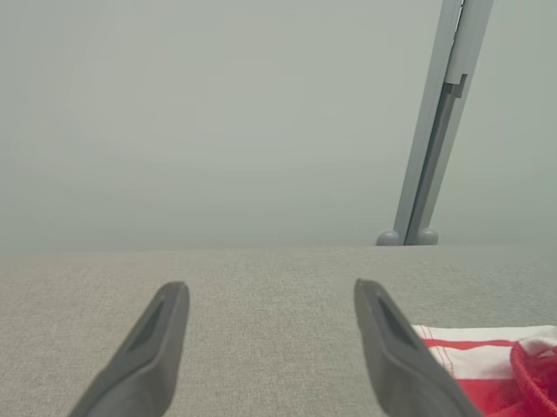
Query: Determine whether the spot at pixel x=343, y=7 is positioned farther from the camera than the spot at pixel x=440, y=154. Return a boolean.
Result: false
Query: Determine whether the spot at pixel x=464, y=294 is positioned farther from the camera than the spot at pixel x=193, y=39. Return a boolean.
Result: false
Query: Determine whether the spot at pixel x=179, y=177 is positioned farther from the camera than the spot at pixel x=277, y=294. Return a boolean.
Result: true
